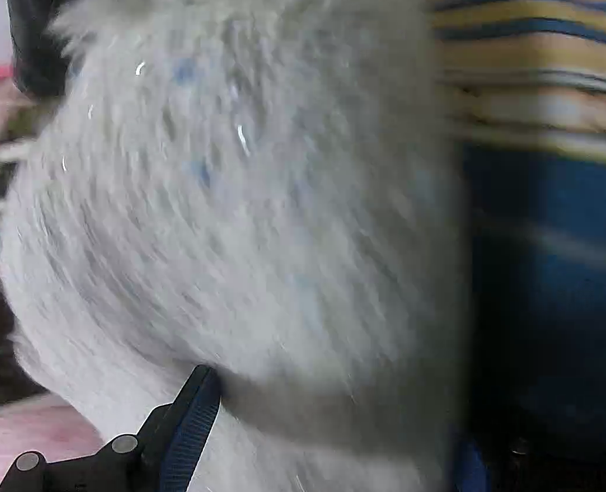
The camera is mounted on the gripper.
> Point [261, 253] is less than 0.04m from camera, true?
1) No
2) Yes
1)
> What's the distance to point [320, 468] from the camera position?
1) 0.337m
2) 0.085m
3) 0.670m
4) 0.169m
2)
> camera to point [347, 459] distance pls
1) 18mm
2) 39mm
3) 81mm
3)
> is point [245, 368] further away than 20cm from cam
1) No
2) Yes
1)
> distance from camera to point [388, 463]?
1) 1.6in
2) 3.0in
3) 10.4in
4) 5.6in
2)
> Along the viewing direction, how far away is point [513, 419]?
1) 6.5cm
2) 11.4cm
1)
